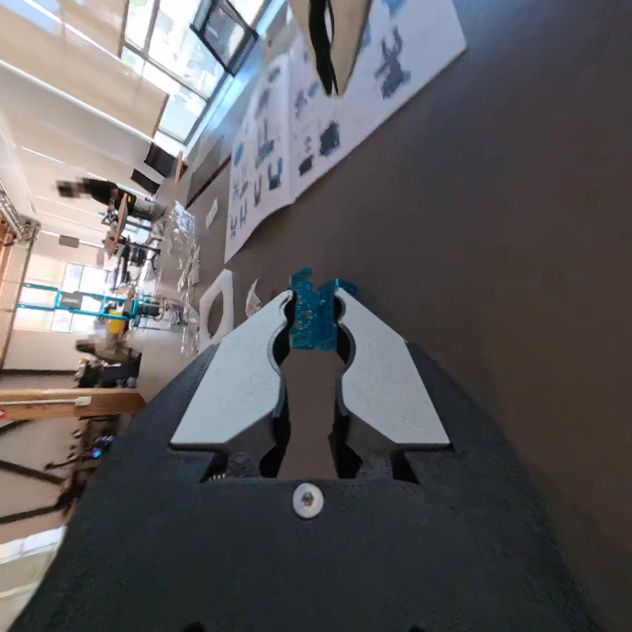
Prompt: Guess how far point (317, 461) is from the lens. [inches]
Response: about 9.2 inches

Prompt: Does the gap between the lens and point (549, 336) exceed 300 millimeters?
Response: no

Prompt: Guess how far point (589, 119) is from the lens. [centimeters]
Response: about 13.4 centimeters

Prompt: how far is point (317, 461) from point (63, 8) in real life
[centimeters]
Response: about 520.4 centimeters

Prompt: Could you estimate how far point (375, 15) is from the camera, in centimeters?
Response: about 27.7 centimeters

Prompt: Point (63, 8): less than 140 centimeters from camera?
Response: no

